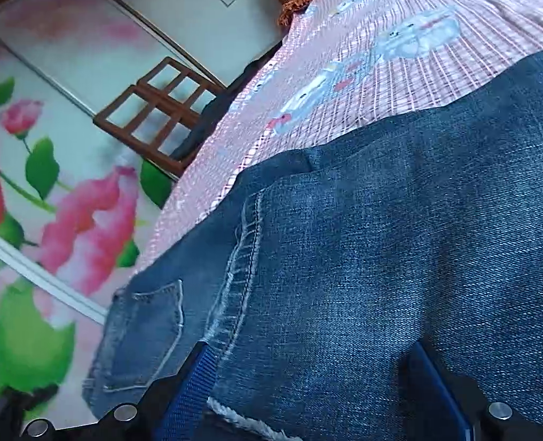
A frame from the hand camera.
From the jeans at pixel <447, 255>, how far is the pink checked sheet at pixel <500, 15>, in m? 0.242 m.
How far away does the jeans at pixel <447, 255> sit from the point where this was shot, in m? 0.105 m.
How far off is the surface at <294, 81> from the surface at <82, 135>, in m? 1.204 m.
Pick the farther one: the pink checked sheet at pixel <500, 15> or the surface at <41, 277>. The surface at <41, 277>.
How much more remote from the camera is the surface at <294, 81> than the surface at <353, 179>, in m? 0.325 m.
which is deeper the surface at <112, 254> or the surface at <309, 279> The surface at <112, 254>.
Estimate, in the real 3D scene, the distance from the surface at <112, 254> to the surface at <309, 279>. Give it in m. 1.258 m.
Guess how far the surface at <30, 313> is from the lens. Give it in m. 0.913 m.
